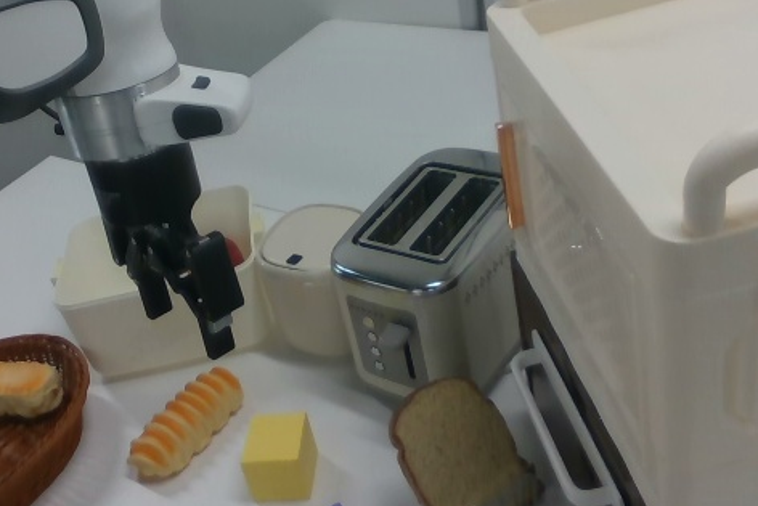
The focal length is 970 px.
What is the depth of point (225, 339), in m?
0.707
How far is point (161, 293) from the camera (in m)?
0.784
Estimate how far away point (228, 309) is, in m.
0.680
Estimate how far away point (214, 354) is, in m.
0.713
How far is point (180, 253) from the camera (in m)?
0.683
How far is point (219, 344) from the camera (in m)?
0.704
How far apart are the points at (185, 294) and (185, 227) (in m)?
0.049
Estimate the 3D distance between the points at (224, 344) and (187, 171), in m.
0.130
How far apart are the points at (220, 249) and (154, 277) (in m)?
0.127
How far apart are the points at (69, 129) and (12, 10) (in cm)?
12.0
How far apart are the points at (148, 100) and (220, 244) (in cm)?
11.2
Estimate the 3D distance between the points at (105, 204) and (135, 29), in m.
0.129
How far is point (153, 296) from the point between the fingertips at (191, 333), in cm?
4.8
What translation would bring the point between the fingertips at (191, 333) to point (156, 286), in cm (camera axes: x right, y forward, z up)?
-3.1, 2.2, 3.4
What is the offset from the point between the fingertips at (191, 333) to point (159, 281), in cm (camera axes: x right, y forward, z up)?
-2.8, 2.3, 3.8
